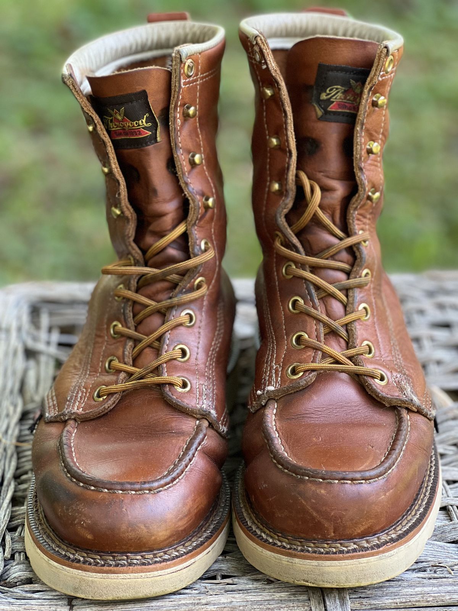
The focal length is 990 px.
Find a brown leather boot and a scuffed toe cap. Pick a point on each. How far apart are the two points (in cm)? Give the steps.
Brown leather boot: pixel (145, 334), depth ≈ 63.0 cm
Scuffed toe cap: pixel (124, 499), depth ≈ 54.9 cm
Gap in the image plane ≈ 8.9 cm
Depth gap = 63.0 − 54.9 = 8.1 cm
Straight-line distance = √(gap in the image plane² + depth gap²) = √(8.9² + 8.1²) = 12.0 cm
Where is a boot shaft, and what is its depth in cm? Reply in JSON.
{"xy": [157, 222], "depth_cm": 63.0}
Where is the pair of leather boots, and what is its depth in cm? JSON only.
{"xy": [184, 308], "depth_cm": 63.3}
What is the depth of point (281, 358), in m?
0.614
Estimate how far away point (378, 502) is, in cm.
54.9
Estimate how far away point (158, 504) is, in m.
0.553
